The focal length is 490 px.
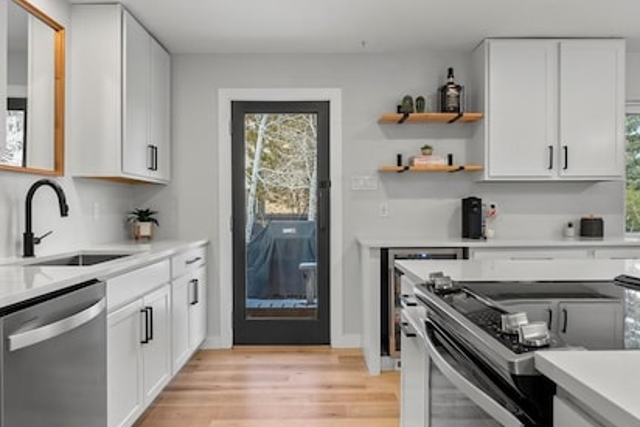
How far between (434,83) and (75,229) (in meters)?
2.84

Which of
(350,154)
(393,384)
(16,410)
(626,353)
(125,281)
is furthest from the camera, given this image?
(350,154)

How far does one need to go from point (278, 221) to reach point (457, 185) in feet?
4.83

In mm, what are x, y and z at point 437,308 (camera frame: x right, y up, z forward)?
(313, -254, 1316)

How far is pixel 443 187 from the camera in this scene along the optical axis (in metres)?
4.00

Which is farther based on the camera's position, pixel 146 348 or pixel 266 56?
pixel 266 56

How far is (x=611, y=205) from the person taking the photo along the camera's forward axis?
13.1ft

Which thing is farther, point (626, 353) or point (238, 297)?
point (238, 297)

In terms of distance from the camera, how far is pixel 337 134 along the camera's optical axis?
395cm

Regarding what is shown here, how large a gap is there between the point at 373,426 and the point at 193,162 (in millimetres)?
2480

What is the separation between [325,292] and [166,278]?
1.47 metres

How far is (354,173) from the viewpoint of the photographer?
13.1 feet

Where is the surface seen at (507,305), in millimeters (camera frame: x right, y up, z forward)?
(452, -222, 1189)

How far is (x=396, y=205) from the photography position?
3.99 metres

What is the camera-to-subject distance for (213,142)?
13.1 feet

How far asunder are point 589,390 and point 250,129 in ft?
11.9

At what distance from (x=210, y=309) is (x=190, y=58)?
6.66 feet

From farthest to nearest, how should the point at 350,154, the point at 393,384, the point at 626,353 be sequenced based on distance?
the point at 350,154, the point at 393,384, the point at 626,353

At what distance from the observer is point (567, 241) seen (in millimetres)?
3569

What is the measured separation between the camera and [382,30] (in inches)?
136

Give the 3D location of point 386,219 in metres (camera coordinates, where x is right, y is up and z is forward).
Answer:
(0.53, -0.05, 3.98)

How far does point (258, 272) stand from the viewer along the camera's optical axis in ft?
13.1
